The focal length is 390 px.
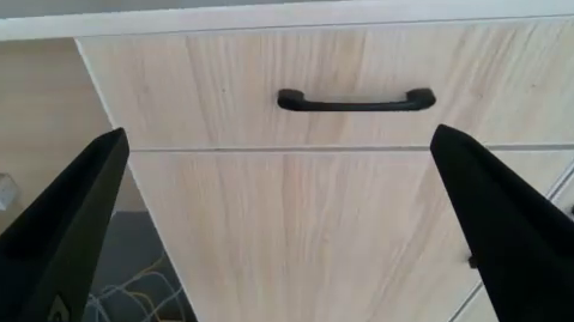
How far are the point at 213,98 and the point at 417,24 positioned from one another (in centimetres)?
17.0

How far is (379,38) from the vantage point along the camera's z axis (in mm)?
305

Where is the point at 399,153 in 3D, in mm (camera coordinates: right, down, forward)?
(111, -7, 406)

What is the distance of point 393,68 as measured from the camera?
1.070ft

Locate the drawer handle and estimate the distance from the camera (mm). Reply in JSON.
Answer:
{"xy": [355, 105], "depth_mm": 336}

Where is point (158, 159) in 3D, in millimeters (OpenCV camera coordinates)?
(-131, -1, 394)

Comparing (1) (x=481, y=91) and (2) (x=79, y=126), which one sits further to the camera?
(2) (x=79, y=126)

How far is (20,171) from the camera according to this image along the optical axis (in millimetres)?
1164

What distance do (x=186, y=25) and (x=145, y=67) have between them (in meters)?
0.050

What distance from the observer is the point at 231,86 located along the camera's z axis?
0.327m

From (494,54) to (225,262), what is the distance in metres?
0.420

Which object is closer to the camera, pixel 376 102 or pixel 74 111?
pixel 376 102

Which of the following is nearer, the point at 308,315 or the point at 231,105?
the point at 231,105

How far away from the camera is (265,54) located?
0.307 metres

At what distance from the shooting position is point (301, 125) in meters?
0.366

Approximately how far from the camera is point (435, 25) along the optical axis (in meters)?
0.301

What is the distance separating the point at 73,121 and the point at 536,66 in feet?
3.373

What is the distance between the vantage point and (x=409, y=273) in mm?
611
